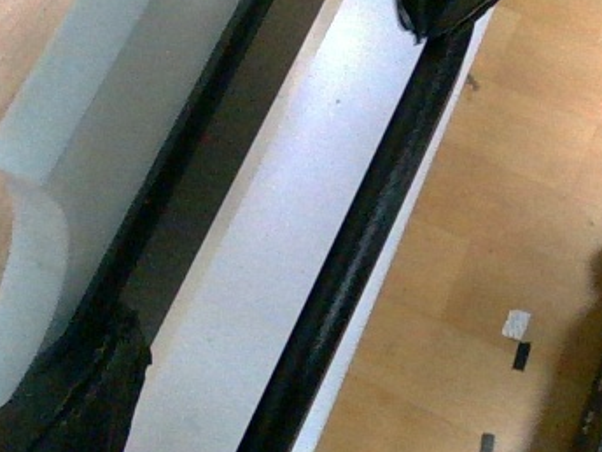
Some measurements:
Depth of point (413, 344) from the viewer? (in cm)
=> I'd estimate 93.0 cm.
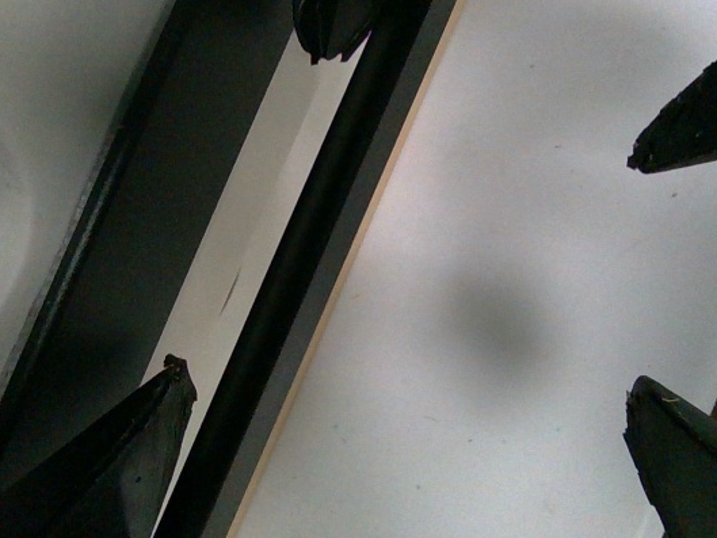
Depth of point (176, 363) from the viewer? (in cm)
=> I'd estimate 9.5 cm.
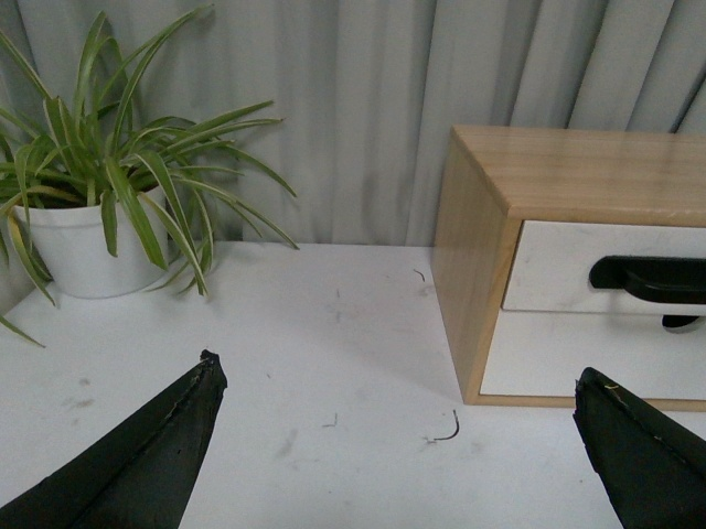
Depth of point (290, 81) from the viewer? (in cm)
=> I'd estimate 57.6 cm.
